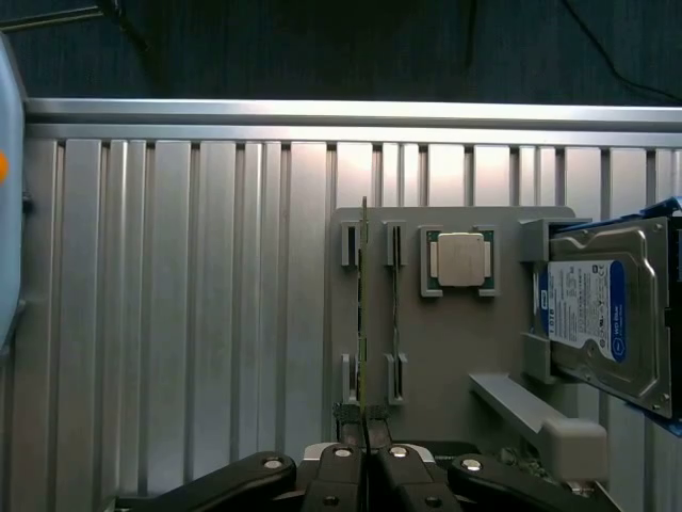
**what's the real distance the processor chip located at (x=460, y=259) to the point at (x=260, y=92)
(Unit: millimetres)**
My estimate is 1047 mm.

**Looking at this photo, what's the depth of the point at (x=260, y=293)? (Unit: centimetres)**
Around 36.0 cm.

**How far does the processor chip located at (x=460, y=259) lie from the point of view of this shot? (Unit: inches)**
I'd say 13.4 in.

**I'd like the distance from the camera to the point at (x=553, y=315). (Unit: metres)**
I'd say 0.316 m.

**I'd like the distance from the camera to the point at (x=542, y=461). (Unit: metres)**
The depth is 0.227 m.

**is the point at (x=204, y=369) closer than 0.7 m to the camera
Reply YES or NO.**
YES.

